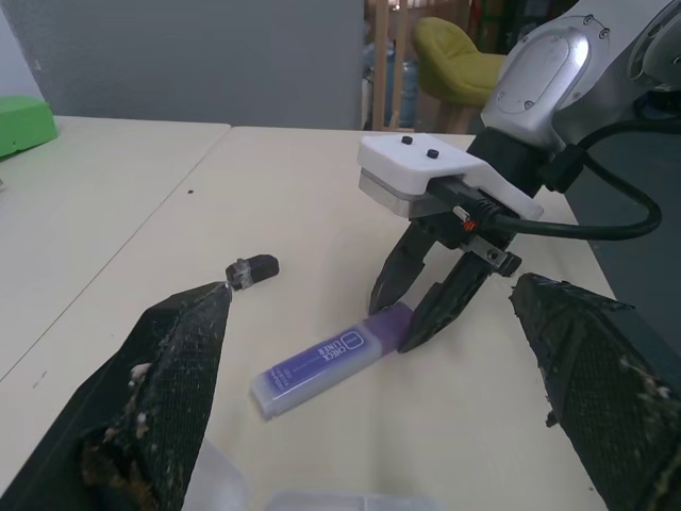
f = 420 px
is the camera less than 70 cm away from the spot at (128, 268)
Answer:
Yes.
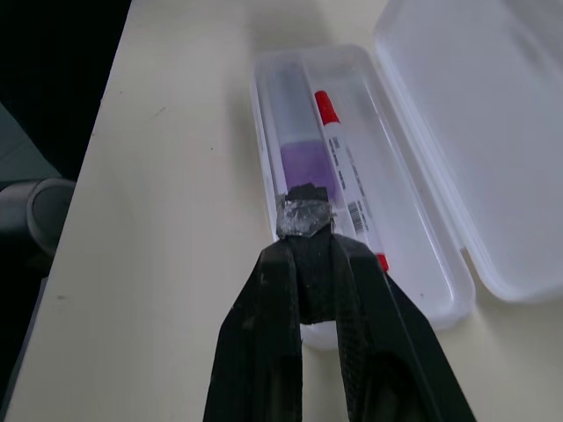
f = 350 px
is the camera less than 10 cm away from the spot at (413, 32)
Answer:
No.
